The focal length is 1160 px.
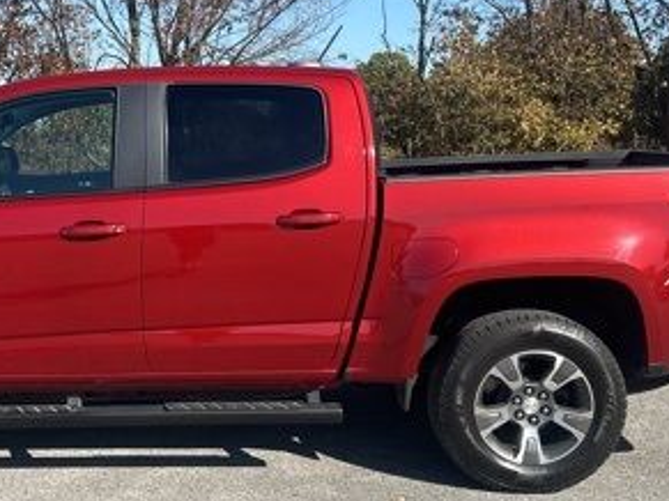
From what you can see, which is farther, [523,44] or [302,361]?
[523,44]

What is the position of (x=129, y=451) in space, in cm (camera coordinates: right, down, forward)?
(-99, 98, 555)

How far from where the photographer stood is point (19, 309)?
4924 millimetres

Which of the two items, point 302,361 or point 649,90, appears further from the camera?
point 649,90

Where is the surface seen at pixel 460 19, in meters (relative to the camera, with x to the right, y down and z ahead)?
(2.06, -3.83, 19.66)

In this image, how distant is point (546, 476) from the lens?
5200 mm

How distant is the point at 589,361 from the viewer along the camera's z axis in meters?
5.20

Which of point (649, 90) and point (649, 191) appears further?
point (649, 90)

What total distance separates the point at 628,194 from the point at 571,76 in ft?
45.4

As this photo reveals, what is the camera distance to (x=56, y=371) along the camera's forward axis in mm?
5022

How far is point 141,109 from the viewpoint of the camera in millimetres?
5114

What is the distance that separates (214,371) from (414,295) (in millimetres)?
942

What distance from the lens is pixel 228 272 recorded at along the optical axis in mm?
5017

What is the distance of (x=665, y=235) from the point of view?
5164 mm

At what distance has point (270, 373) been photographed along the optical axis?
5.19m

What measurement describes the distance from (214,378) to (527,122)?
13315mm

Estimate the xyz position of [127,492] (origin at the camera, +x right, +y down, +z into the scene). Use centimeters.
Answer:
(-91, 107, 500)

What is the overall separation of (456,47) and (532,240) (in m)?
14.6

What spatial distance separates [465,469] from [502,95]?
13.3 metres

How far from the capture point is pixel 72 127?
522 centimetres

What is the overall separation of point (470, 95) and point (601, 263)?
13.1 metres
